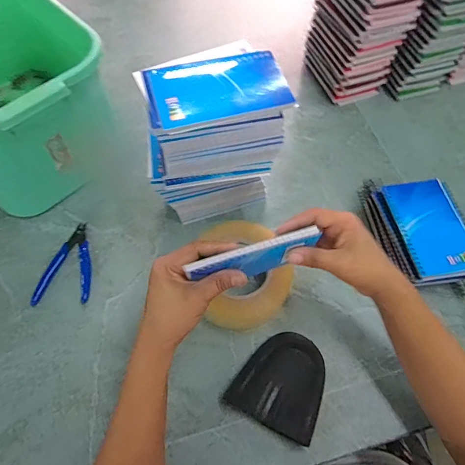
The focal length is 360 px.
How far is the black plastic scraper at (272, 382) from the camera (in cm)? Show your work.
Edges: (223, 392), (311, 439)
True size ≈ 11.7 cm
Apparent size = √((311 − 223)² + (439 − 392)²) = 100 px
Depth = focal length × true size / apparent size = 360 × 11.7 / 100 = 42.1 cm
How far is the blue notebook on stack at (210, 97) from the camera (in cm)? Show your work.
Edges: (148, 103), (286, 79)
True size ≈ 13.9 cm
Apparent size = √((286 − 148)² + (103 − 79)²) = 140 px
Depth = focal length × true size / apparent size = 360 × 13.9 / 140 = 35.7 cm
